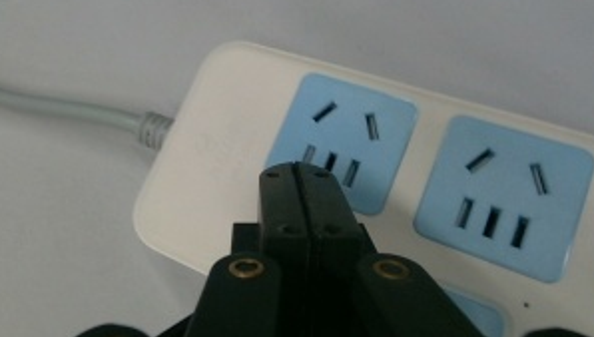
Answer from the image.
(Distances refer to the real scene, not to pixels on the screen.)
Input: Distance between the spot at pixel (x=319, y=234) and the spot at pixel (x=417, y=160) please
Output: 2.0 in
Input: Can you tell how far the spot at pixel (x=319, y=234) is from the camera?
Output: 2.9 in
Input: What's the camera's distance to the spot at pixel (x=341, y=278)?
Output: 3.0 in
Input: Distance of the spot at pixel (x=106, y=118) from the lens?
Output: 6.1 in
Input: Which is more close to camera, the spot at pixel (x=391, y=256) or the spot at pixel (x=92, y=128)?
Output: the spot at pixel (x=391, y=256)
